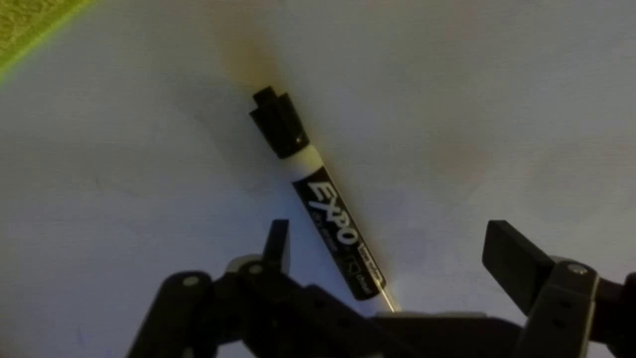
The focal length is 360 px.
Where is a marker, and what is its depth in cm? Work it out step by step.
Pixel: (275, 116)
Edge pixels: (308, 211), (340, 194)
Size in the image = √((340 - 308)² + (211 - 194)²) = 36 px
Real size ≈ 1.6 cm
Distance = focal length · real size / size in the image = 360 · 1.6 / 36 = 16.0 cm
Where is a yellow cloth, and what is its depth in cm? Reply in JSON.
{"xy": [30, 16], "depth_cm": 14.7}
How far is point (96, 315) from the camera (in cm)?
18.6
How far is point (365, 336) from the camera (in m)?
0.08
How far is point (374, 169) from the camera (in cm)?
16.9
